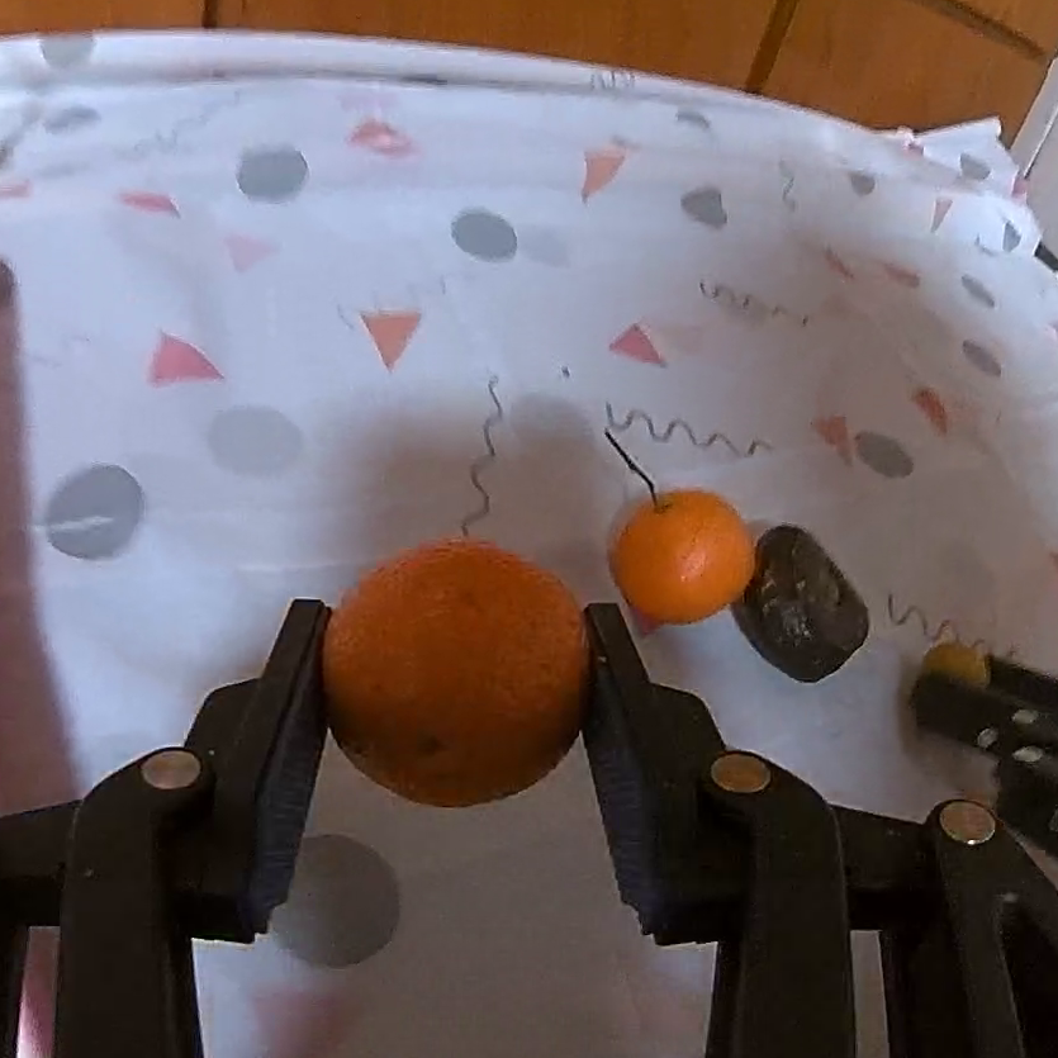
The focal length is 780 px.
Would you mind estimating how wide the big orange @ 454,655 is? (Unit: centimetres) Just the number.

3.5

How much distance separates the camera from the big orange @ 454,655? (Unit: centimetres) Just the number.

9.5

